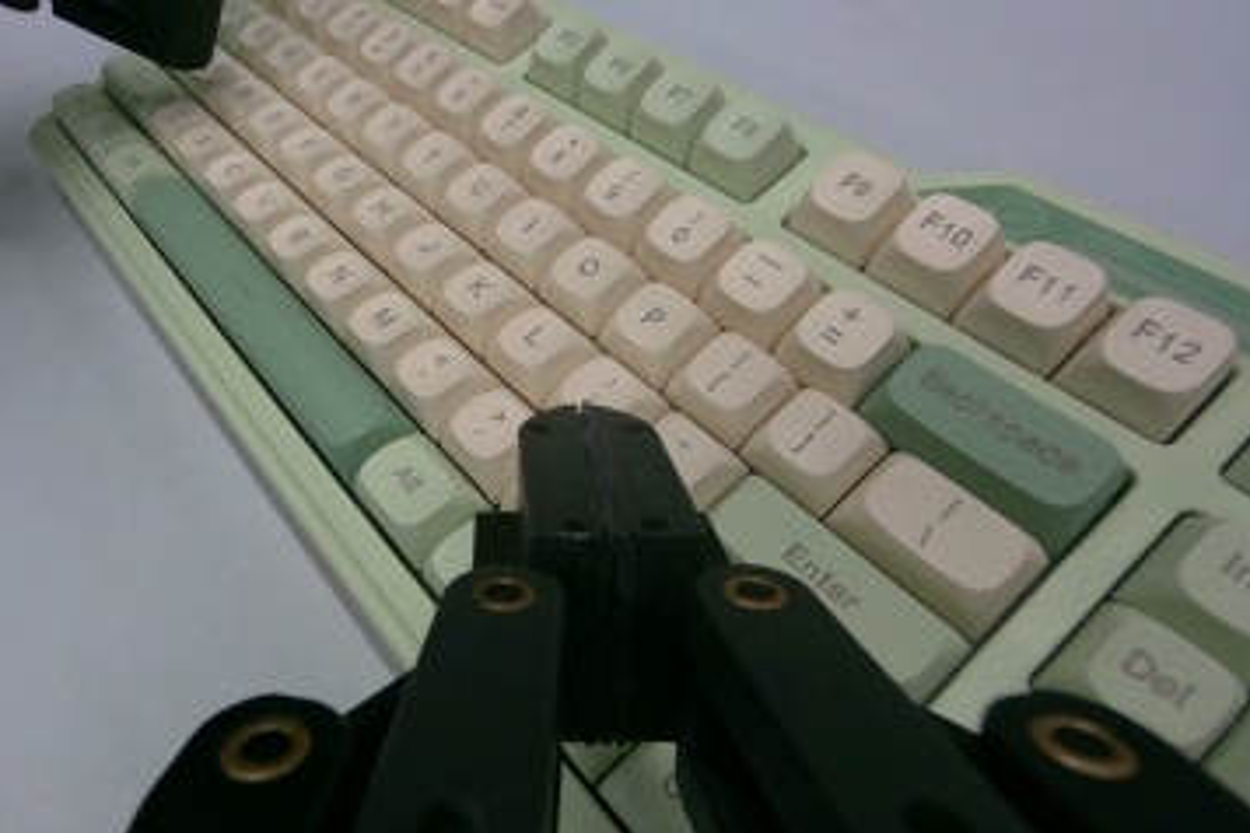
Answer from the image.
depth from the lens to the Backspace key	12 cm
